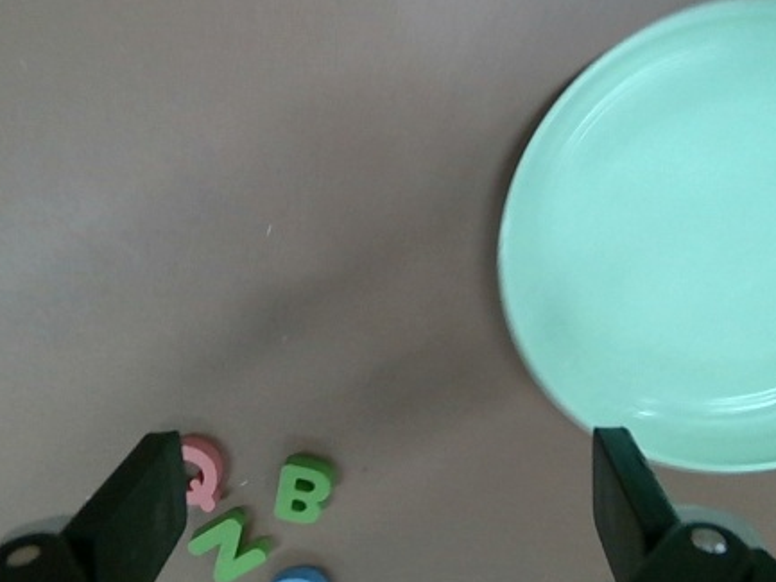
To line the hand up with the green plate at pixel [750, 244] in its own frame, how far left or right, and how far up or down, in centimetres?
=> 14.8 to the right; 2.0 up
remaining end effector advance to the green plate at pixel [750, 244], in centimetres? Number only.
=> 13.5
